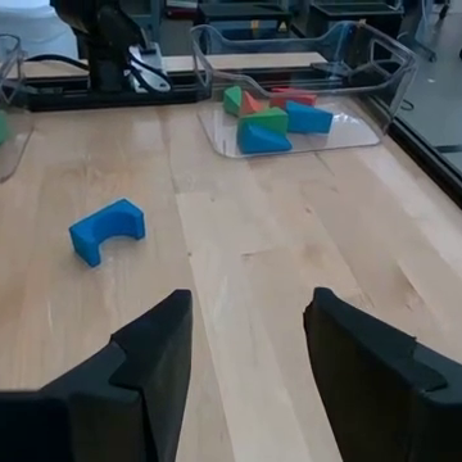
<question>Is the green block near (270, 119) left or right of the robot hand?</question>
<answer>right</answer>
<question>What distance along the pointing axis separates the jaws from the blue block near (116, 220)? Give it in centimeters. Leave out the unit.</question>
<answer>26.3</answer>
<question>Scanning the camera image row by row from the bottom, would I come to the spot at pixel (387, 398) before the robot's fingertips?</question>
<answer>yes</answer>
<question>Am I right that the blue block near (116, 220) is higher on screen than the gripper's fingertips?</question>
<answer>yes</answer>
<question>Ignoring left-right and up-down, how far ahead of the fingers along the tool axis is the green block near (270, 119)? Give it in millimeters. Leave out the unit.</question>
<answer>439</answer>
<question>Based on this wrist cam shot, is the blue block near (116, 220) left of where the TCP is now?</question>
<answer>yes</answer>
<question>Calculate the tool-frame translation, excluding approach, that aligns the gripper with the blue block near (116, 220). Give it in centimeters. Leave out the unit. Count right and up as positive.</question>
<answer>(-10.1, -6.7)</answer>
